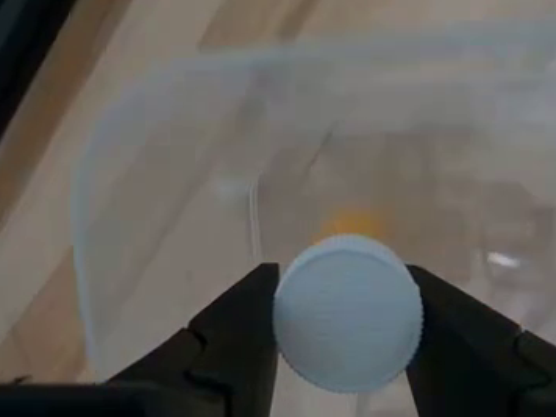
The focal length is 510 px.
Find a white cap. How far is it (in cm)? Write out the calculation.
Pixel: (349, 308)
Opposite edges: (348, 235), (348, 391)
Size in the image = 391 - 235 = 156 px
Real size: about 2.7 cm
Depth = focal length * real size / size in the image = 510 * 2.7 / 156 = 8.8 cm
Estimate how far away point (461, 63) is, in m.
0.143
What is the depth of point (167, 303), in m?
0.167
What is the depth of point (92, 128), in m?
0.162
